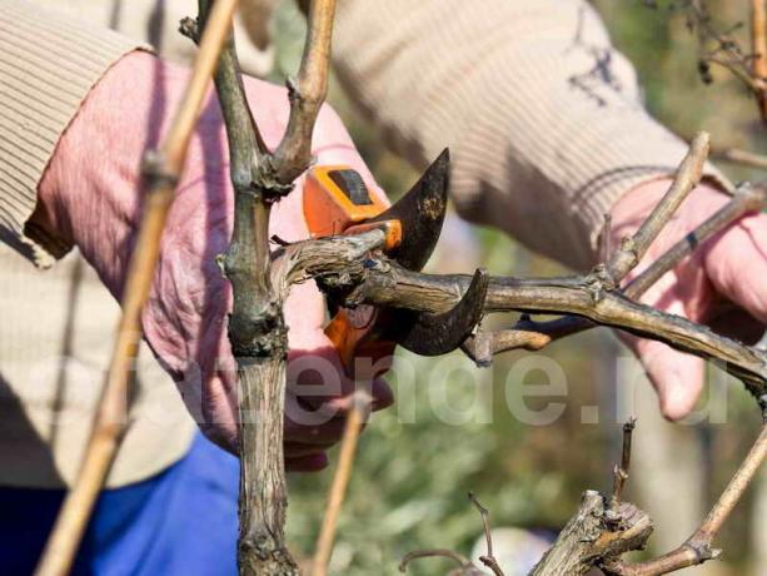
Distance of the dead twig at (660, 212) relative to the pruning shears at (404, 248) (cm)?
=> That's roughly 16.5 centimeters.
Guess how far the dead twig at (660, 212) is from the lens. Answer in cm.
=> Somewhere near 84.5 centimeters.
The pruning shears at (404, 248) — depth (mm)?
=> Around 733 millimeters.
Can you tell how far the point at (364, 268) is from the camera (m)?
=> The depth is 0.709 meters.
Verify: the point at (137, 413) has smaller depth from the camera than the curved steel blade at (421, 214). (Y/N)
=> N
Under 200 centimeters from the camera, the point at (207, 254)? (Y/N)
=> Y
